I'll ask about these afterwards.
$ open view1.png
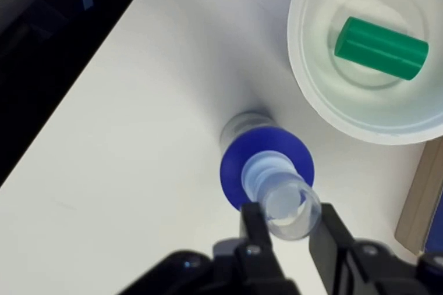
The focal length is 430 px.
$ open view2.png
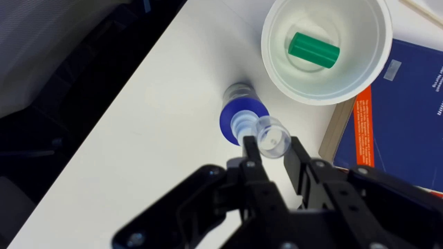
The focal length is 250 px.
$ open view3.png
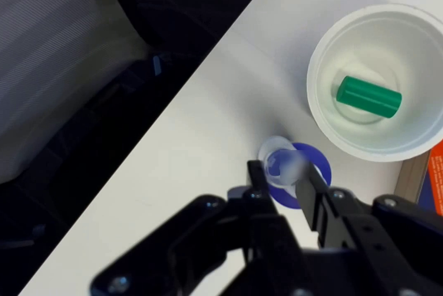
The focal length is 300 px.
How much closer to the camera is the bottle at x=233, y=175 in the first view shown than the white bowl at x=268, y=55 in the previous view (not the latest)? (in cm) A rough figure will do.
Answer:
8 centimeters
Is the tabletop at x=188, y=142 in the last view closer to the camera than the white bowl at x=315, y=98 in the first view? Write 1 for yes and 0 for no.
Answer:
0
